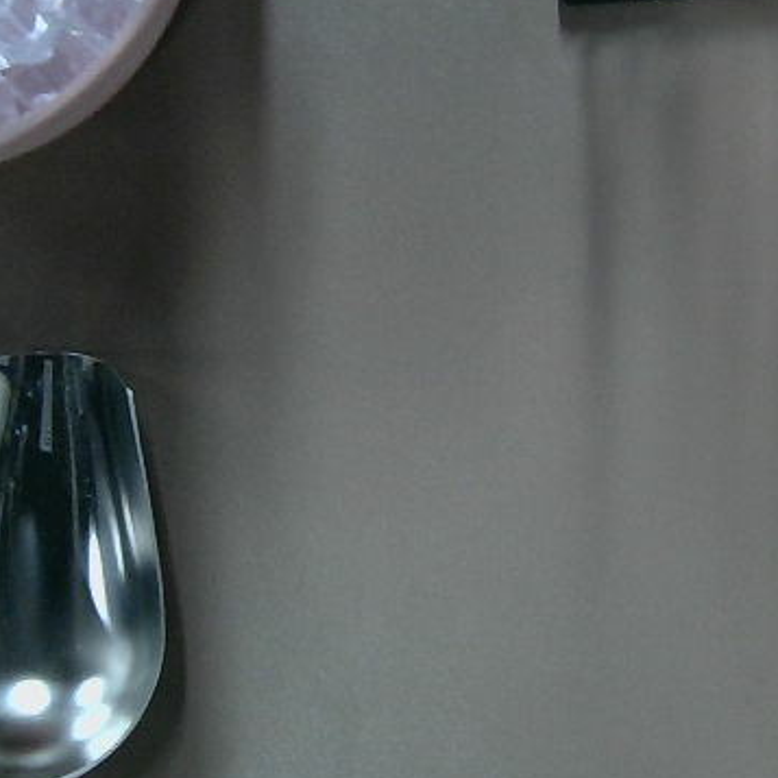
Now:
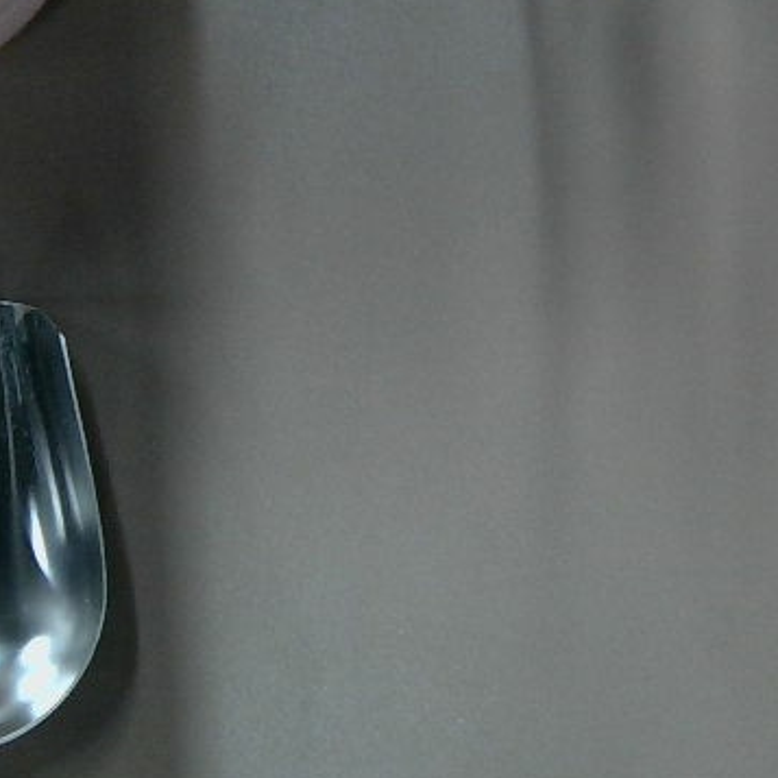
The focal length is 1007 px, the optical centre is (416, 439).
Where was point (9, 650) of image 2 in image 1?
[65, 689]
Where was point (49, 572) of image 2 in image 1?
[105, 614]
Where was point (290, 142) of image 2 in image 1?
[350, 207]
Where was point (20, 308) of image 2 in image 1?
[87, 359]
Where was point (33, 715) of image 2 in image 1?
[89, 757]
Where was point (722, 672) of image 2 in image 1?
[750, 729]
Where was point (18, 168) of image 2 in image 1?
[89, 225]
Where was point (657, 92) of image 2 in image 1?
[703, 169]
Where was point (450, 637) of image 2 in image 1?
[487, 687]
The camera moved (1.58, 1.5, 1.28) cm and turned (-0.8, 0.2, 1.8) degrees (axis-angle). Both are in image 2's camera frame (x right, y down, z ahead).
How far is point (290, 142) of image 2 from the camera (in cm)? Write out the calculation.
Same point in image 1: (350, 207)
Lens distortion: small
Corrected for the turn = (350, 207) rotated by (0.8, -0.2, -1.8) degrees = (339, 194)
Disparity in y = 194 − 142 = 52 px
Pixels from centre = 194 − 439 = -245 px
Depth = (focal length × move down − pixels from centre × move ahead) / disparity = (1007 × 1.5 − (-245) × 1.28) / 52 = (1510.5 − (-313.6)) / 52 = 1824.1 / 52 = 35.1 cm
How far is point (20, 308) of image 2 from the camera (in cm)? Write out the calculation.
Same point in image 1: (87, 359)
Lens distortion: small
Corrected for the turn = (87, 359) rotated by (0.8, -0.2, -1.8) degrees = (80, 355)
Disparity in x = 80 − 20 = 60 px
Pixels from centre = 80 − 416 = -336 px
Depth = (focal length × move right − pixels from centre × move ahead) / disparity = (1007 × 1.58 − (-336) × 1.28) / 60 = (1591.06 − (-430.08)) / 60 = 2021.14 / 60 = 33.7 cm
